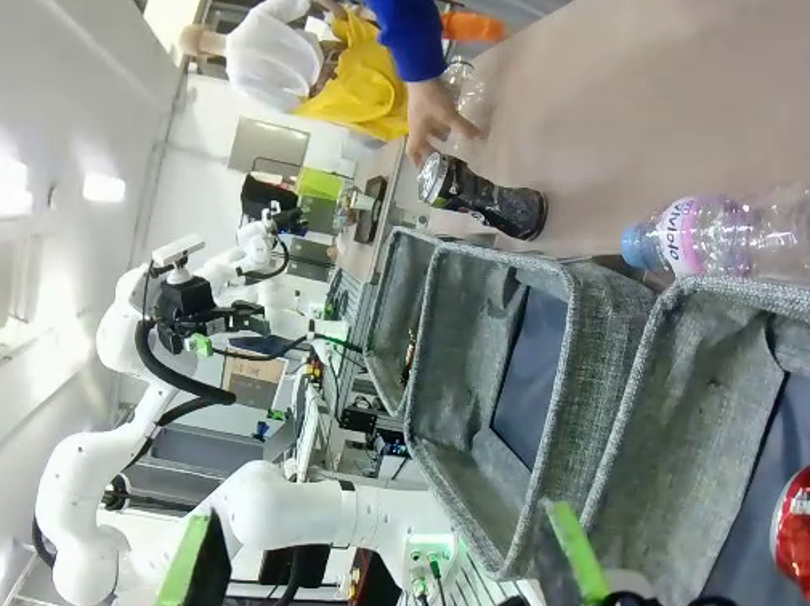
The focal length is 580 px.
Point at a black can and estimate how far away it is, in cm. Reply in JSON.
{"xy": [515, 212], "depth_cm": 57.5}
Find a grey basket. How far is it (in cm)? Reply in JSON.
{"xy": [472, 310], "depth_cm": 61.3}
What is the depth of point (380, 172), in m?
2.39
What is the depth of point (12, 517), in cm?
337.9
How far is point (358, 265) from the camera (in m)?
2.51
